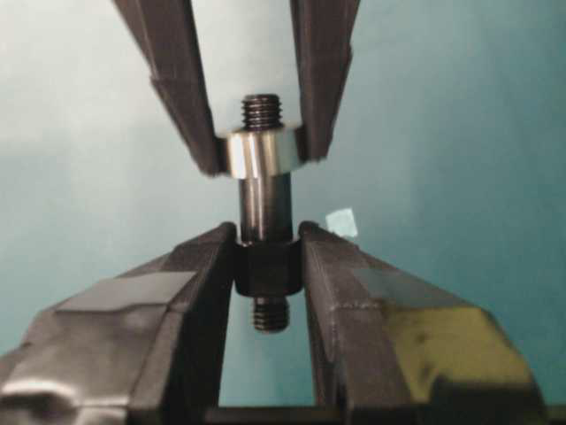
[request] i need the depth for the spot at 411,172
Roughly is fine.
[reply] Approximately 247 millimeters
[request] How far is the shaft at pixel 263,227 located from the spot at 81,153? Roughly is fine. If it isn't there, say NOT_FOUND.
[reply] Approximately 160 millimeters
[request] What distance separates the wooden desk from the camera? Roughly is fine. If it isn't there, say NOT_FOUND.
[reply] NOT_FOUND
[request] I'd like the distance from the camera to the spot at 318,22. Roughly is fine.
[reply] Approximately 117 millimeters
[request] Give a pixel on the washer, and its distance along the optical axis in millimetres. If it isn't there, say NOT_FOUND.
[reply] 259,152, 144 millimeters
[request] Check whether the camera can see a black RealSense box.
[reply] No
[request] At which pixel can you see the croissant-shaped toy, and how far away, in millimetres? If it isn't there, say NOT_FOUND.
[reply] NOT_FOUND
